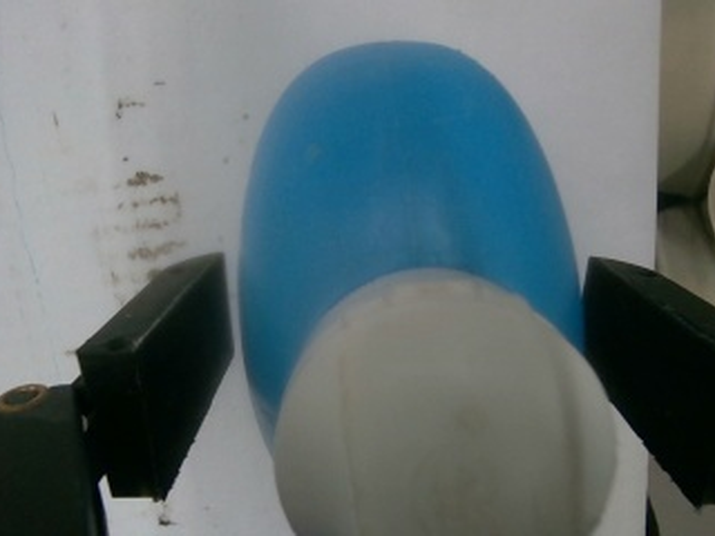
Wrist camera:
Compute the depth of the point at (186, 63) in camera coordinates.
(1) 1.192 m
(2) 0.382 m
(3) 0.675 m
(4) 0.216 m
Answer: (4)
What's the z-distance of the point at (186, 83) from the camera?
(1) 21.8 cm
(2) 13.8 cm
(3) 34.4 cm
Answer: (1)
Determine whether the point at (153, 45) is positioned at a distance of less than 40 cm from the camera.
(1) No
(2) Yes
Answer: (2)
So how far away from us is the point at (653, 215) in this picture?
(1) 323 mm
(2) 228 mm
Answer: (2)
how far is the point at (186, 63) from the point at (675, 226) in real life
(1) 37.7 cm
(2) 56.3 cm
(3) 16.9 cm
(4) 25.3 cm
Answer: (1)
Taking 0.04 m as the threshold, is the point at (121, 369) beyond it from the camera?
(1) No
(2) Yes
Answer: (2)
